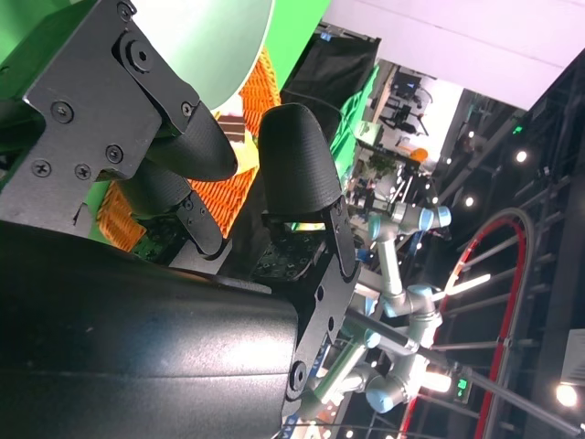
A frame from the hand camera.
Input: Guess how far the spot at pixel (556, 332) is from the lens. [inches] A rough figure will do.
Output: Approx. 126in
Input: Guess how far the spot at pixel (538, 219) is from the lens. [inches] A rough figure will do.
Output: Approx. 168in
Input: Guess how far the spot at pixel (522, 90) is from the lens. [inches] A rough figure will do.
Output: Approx. 97in
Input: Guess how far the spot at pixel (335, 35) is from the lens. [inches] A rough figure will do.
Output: Approx. 45in
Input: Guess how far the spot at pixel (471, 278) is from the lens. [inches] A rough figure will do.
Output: Approx. 216in
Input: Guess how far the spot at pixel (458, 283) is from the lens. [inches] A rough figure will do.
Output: Approx. 220in
